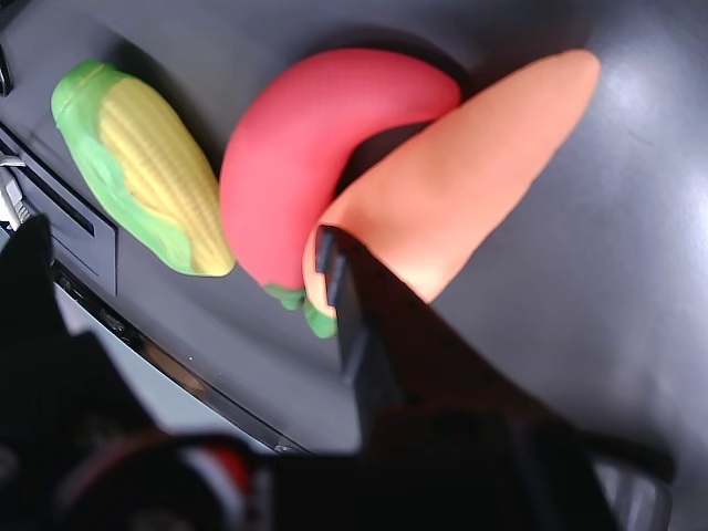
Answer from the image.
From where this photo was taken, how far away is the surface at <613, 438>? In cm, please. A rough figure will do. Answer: Somewhere near 22 cm.
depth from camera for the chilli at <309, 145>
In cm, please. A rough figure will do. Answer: Roughly 14 cm.
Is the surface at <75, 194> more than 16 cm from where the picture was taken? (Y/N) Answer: Y.
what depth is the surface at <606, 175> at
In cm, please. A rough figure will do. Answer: Somewhere near 12 cm.
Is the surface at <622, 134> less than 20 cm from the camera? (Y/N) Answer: Y.
